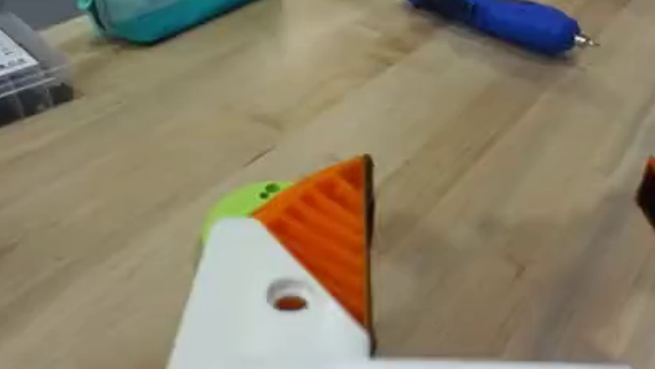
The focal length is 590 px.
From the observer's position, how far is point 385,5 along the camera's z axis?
687 mm

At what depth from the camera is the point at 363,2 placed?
0.690m

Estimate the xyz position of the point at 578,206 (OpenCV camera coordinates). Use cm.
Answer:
(18.5, 1.6, 42.4)

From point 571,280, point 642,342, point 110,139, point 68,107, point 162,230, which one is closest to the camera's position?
point 642,342

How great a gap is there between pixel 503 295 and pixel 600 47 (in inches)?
14.90

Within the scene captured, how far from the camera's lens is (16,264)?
383 mm

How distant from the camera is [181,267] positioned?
1.246ft

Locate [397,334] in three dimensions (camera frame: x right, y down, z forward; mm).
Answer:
(41, 86, 342)

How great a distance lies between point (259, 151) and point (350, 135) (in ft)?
0.249

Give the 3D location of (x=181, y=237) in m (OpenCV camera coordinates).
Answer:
(-0.096, 0.034, 0.399)

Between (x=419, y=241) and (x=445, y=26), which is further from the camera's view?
(x=445, y=26)

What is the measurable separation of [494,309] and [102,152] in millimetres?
315

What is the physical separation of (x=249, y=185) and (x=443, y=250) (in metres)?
0.139

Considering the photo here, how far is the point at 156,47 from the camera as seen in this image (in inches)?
23.64

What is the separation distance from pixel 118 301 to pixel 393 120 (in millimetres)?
262

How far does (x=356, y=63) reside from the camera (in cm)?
57.8

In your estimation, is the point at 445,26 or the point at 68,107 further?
the point at 445,26

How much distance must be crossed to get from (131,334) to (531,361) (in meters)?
0.224

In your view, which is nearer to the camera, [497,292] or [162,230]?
[497,292]

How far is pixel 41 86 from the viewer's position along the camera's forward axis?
0.502 m

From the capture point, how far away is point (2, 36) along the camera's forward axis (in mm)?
540

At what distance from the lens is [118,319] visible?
350 mm

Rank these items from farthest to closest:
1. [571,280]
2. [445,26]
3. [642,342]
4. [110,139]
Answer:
[445,26], [110,139], [571,280], [642,342]
